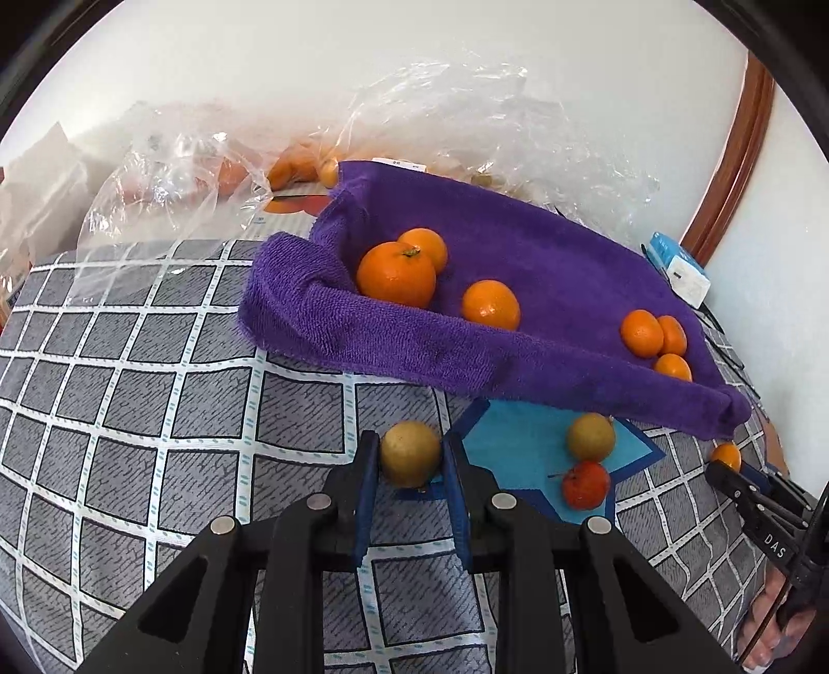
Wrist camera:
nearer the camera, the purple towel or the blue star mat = blue star mat
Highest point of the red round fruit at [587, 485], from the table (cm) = 2
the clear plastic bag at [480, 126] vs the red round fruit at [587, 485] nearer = red round fruit
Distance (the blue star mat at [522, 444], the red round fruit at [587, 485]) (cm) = 4
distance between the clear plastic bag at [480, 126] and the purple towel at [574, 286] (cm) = 23
